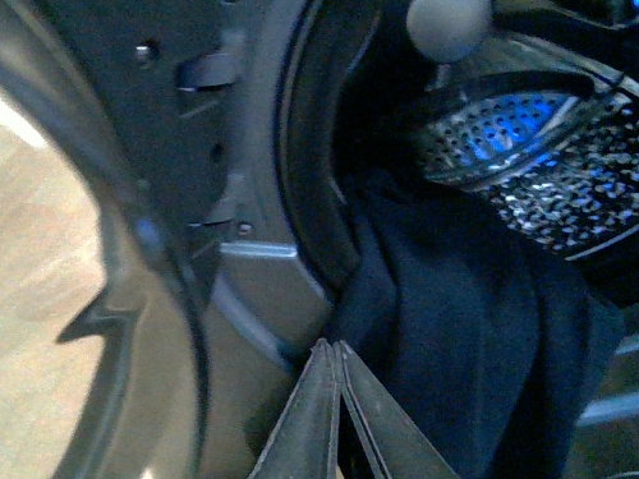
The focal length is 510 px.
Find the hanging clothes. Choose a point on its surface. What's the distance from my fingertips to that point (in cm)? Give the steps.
Where the fingertips would meet: at (327, 356), depth ≈ 10.2 cm
Hanging clothes: at (468, 335), depth ≈ 39.2 cm
Forward = object depth − fingertip depth = 39.2 − 10.2 = 29.0 cm
Right of the fingertips ≈ 13.8 cm
Down from the fingertips ≈ 3.6 cm
Total distance = √(forward² + right² + down²) = √(29.0² + 13.8² + 3.6²) = 32.3 cm
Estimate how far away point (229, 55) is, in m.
0.260
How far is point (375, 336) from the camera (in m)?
0.397
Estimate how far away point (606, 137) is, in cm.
69.0
